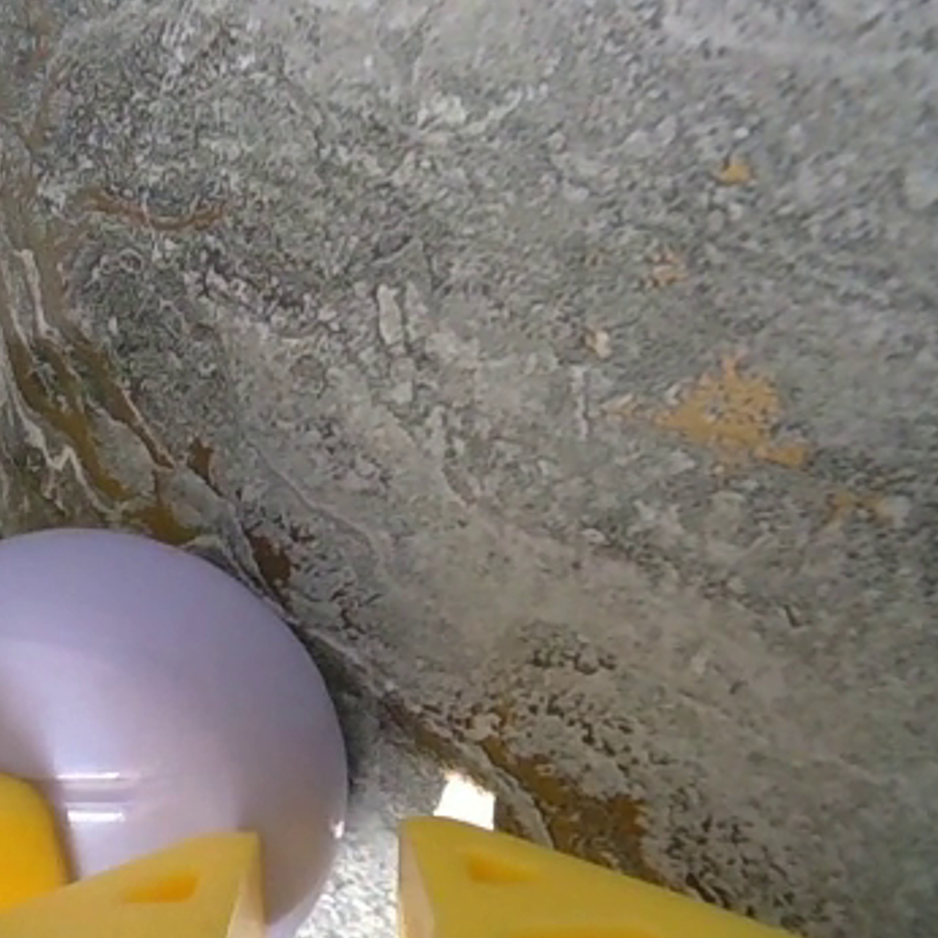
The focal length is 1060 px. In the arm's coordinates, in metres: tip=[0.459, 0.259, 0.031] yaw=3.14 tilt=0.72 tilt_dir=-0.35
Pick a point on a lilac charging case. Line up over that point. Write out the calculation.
Lilac charging case: at (98, 687)
Spot straight below the gripper: (348, 857)
Error right in the image ≈ -0.016 m
Error up in the image ≈ 0.018 m
Image right, in the arm's axes = (cos(yaw), sin(yaw)) = (cos(3.14), sin(3.14)) = (-1.000, 0.002)
Image up, in the arm's axes = (-sin(yaw), cos(yaw)) = (-0.002, -1.000)
Move = error right × image right + error up × image up = -0.016 × (-1.000, 0.002) + 0.018 × (-0.002, -1.000) = (0.016, -0.018) m
Goal = tip + move = (0.459, 0.259) + (0.016, -0.018) = (0.475, 0.241) m
Distance to move = √(0.016² + (-0.018)²) = 0.024 m
Lined up already (within 0.02 m)? 0.024 ≥ 0.02, so no
